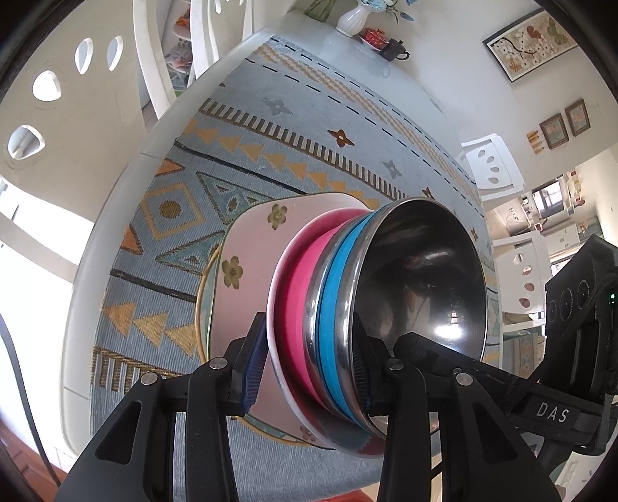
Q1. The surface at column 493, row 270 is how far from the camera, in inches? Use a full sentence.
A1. Seen from the camera, the surface at column 493, row 270 lies at a depth of 18.6 inches.

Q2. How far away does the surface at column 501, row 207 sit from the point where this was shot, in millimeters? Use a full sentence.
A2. Seen from the camera, the surface at column 501, row 207 lies at a depth of 3141 millimeters.

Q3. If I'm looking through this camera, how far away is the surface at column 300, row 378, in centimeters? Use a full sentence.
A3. The surface at column 300, row 378 sits 9.1 centimeters from the camera.

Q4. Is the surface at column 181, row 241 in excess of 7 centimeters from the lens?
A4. Yep.

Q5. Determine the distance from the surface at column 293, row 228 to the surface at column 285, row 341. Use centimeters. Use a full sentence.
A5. The distance of the surface at column 293, row 228 from the surface at column 285, row 341 is about 9.4 centimeters.

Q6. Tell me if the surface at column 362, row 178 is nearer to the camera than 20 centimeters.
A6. Nope.

